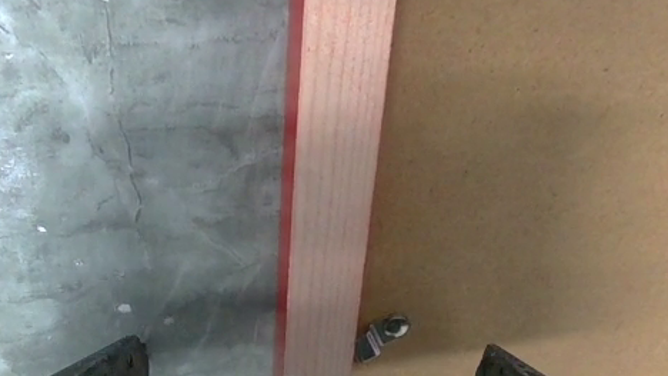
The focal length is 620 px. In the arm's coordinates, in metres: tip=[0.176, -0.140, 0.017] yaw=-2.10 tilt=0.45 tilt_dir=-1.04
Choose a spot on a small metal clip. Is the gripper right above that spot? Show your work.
Small metal clip: at (390, 326)
Going straight down, the gripper lands at: (308, 344)
Gap right in the picture: about 0.021 m
Gap up in the picture: about 0.002 m
Picture right, in the arm's axes = (cos(yaw), sin(yaw)) = (cos(-2.10), sin(-2.10)) = (-0.505, -0.863)
Picture up, in the arm's axes = (-sin(yaw), cos(yaw)) = (0.863, -0.505)
Move = gap right * picture right + gap up * picture up = 0.021 * (-0.505, -0.863) + 0.002 * (0.863, -0.505) = (-0.009, -0.019) m
Target = tip + move = (0.176, -0.140) + (-0.009, -0.019) = (0.167, -0.159) m
Length of the move = sqrt((-0.009)^2 + (-0.019)^2) = 0.021 m
Lined up (within 0.02 m)? 0.021 >= 0.02, so no
